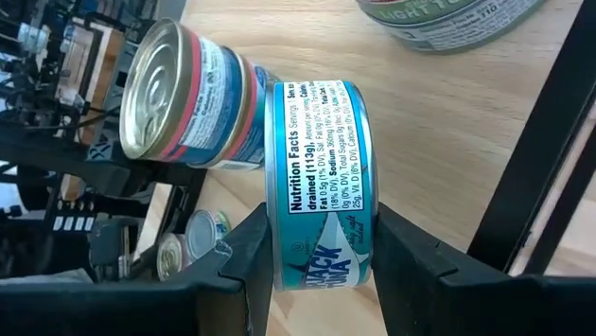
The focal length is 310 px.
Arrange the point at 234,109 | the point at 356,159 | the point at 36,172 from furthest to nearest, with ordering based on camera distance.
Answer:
1. the point at 36,172
2. the point at 234,109
3. the point at 356,159

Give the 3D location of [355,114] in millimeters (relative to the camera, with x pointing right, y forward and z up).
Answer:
(18, 98, 17)

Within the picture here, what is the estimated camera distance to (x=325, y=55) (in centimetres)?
20.2

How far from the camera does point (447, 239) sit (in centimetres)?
13.4

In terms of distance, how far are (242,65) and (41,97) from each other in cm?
148.3

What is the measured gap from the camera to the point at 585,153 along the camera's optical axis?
0.709ft

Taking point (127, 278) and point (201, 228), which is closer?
point (127, 278)

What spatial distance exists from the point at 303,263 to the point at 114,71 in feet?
4.919

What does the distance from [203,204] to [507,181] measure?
51.8 cm

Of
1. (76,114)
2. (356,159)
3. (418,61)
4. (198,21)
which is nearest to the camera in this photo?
(356,159)

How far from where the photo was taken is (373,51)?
0.176m

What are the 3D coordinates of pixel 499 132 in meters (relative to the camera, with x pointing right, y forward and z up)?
(0.083, 0.127, 0.015)

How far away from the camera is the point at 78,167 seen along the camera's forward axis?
44.0cm

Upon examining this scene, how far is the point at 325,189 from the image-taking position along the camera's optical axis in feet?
0.291

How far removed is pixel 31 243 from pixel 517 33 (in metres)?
1.887

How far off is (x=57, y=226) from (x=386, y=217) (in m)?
1.847

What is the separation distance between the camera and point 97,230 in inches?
10.63

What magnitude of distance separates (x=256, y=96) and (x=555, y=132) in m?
0.148

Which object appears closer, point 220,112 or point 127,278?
point 220,112

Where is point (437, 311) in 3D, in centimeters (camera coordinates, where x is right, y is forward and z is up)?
(2.8, 6.2, -2.9)

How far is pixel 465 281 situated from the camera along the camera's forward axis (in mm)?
58

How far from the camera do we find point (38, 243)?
1.440 metres

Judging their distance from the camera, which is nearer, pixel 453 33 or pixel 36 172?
pixel 453 33
